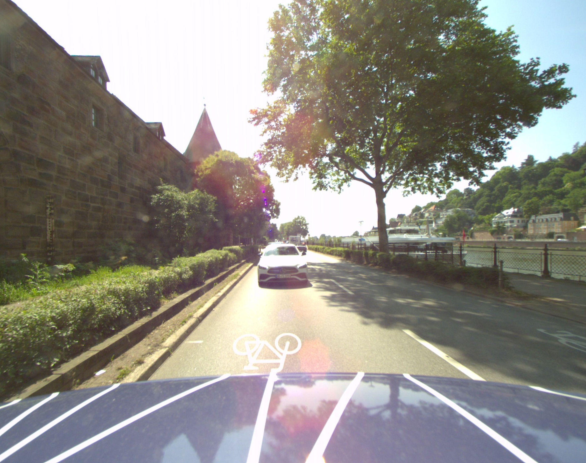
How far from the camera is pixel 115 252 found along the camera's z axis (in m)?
13.2

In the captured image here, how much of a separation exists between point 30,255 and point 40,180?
2.73 metres

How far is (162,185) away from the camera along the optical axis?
774 inches

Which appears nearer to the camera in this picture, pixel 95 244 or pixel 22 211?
pixel 22 211

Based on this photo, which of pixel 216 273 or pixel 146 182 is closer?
pixel 216 273

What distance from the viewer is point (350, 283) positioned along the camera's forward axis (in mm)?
10193

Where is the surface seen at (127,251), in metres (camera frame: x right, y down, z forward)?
(-8.25, 0.99, 12.27)

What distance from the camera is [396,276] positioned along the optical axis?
13.0 m

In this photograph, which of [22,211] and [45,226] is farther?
[45,226]

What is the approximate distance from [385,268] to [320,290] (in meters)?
7.87

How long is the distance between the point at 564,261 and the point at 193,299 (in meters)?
12.9

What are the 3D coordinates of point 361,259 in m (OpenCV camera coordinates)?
(4.98, 2.09, 19.69)

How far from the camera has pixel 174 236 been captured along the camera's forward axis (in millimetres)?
17680

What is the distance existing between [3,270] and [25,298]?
9.10 ft

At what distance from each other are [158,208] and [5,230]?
991 cm

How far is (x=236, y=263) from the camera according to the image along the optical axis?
1417 cm

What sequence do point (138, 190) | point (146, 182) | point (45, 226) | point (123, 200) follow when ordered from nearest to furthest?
1. point (45, 226)
2. point (123, 200)
3. point (138, 190)
4. point (146, 182)

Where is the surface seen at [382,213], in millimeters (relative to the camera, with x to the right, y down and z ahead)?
(6558, -1330, 20092)

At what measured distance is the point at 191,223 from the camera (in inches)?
640

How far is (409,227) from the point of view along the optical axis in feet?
153

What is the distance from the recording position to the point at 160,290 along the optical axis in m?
5.73

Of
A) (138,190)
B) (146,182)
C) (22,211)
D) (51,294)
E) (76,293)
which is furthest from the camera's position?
(146,182)

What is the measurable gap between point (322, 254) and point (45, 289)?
27.5m
